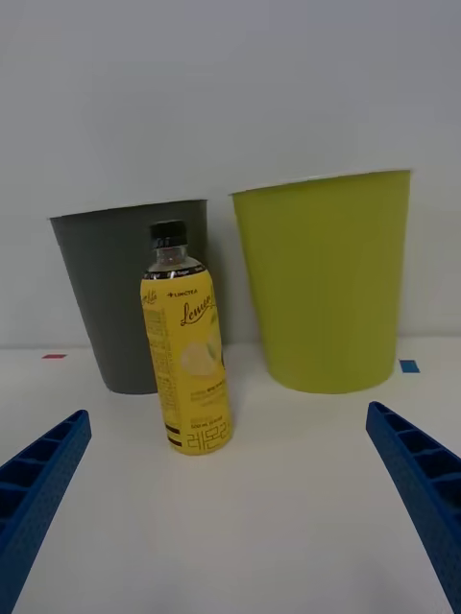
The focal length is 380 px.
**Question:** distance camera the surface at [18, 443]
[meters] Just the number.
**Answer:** 0.390

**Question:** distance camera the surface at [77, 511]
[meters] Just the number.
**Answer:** 0.287

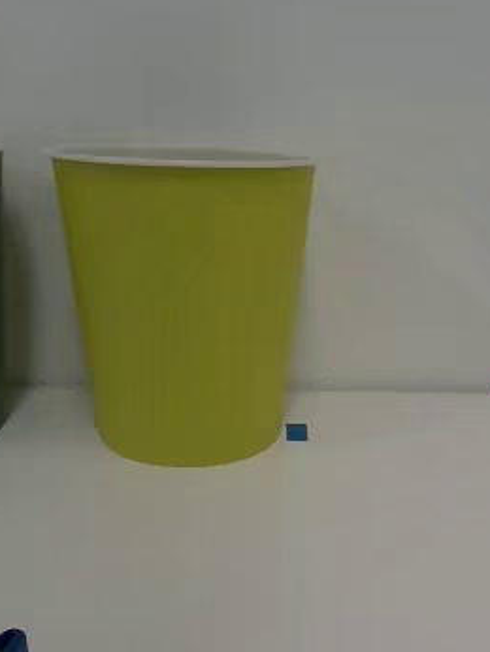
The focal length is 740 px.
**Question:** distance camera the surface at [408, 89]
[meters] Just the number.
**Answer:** 0.672

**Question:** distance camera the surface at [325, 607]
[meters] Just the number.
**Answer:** 0.407

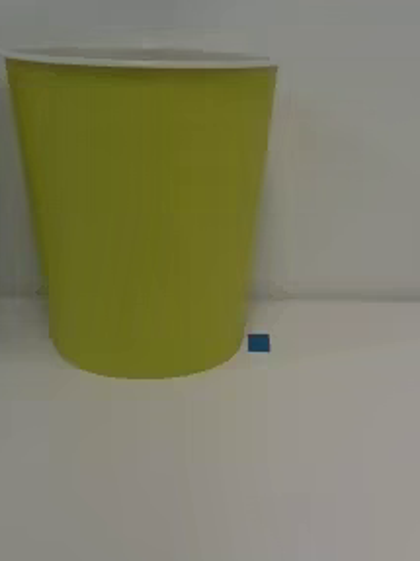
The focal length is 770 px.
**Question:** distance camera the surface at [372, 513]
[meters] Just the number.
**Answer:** 0.427

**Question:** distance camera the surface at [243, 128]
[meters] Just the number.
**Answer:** 0.539

